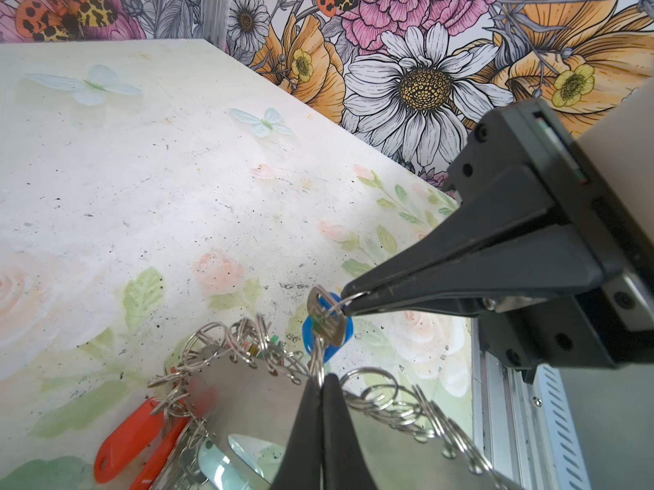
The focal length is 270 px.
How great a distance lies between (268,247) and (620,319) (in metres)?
0.271

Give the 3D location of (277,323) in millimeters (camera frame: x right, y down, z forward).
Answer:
(-46, 67, 258)

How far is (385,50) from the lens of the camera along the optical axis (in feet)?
1.863

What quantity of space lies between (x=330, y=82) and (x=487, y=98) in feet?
1.107

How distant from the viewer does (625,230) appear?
0.096m

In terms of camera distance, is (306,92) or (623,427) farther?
(306,92)

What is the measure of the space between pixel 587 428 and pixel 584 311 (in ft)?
1.152

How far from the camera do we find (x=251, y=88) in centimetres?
55.3

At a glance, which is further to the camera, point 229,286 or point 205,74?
point 205,74

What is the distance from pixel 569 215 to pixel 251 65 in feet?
2.573

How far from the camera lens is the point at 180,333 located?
221 mm

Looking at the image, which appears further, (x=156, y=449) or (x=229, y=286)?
(x=229, y=286)

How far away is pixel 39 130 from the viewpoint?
288mm

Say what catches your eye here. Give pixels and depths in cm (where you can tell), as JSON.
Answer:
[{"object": "keys", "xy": [130, 439], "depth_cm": 16.6}, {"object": "keyring", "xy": [246, 395]}, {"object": "blue tag", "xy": [348, 333]}, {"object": "silver key", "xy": [324, 319], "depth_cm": 11.6}]

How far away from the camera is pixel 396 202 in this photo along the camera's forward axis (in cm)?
48.7

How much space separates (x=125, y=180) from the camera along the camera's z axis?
291mm

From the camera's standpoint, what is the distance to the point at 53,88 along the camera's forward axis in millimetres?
335

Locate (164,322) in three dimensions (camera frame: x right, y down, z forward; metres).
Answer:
(-0.130, 0.058, 0.220)
